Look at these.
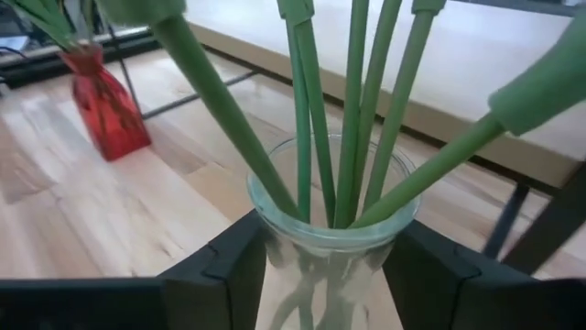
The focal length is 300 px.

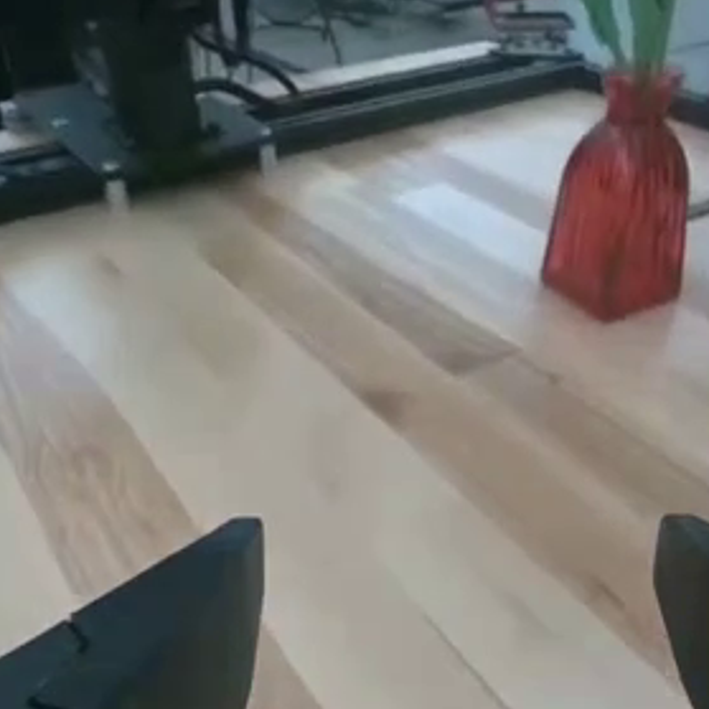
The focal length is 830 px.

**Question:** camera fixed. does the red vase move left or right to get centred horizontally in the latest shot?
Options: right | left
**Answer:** left

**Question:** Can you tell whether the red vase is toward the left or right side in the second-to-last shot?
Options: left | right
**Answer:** left

